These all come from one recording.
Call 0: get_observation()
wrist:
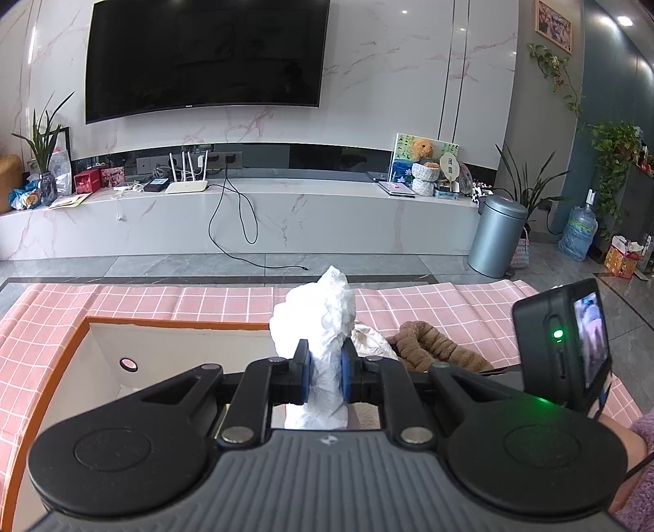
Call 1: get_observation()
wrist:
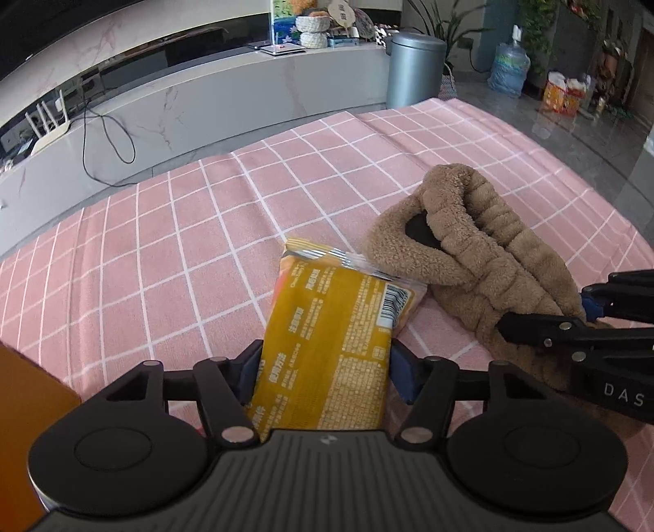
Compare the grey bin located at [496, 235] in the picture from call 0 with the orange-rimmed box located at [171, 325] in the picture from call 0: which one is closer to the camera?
the orange-rimmed box
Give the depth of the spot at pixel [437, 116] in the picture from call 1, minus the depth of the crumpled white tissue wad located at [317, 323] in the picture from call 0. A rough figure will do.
22 cm
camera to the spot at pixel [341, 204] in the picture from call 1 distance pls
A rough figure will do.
25 cm
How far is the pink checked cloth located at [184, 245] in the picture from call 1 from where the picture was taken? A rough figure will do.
22 cm
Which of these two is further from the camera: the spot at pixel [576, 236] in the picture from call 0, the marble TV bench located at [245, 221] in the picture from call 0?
the spot at pixel [576, 236] in the picture from call 0
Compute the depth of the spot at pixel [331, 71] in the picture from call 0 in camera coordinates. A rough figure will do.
127 cm
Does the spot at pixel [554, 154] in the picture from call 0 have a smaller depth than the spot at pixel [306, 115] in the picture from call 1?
nope
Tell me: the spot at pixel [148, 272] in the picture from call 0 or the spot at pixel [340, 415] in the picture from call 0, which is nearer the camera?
the spot at pixel [340, 415] in the picture from call 0
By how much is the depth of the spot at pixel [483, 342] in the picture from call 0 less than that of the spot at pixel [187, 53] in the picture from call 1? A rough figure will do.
53 cm
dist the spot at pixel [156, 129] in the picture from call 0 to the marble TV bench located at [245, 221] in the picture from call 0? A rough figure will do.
73 cm
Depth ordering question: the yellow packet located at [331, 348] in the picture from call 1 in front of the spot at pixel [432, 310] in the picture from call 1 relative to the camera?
yep
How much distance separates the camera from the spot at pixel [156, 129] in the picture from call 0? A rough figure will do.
127 cm
